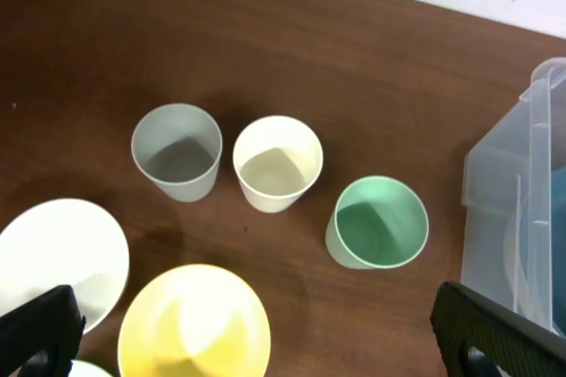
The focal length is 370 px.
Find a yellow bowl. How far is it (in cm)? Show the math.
Pixel: (195, 327)
Endpoints: (123, 320), (267, 320)
Size in pixels = 267 - 123 = 144 px
Real size ~ 11.8 cm
Distance from the camera = focal length * real size / size in pixels = 370 * 11.8 / 144 = 30.3 cm
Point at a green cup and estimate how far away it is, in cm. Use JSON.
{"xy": [377, 230], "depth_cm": 37.3}
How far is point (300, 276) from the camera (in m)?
0.36
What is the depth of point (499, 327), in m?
0.07
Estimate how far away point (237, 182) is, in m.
0.40
